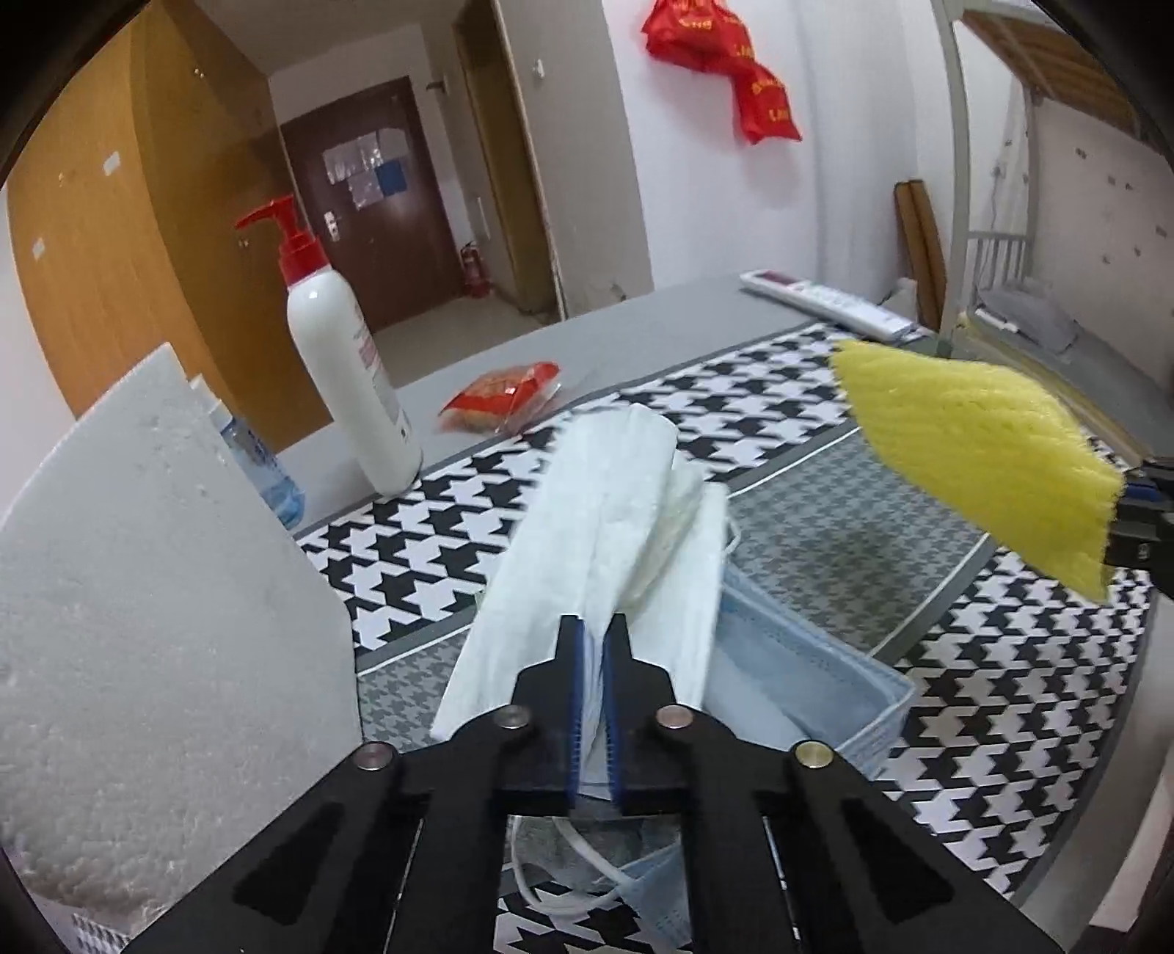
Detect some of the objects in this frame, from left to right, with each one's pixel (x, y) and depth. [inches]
clear plastic bottle: [278, 490]; 10.5 in
white pump bottle: [329, 332]; 7.8 in
brown door: [365, 175]; 93.9 in
fire extinguisher: [477, 283]; 124.1 in
red plastic bag: [508, 399]; 11.4 in
blue fabric storage basket: [778, 679]; 5.5 in
white power strip: [857, 314]; 12.7 in

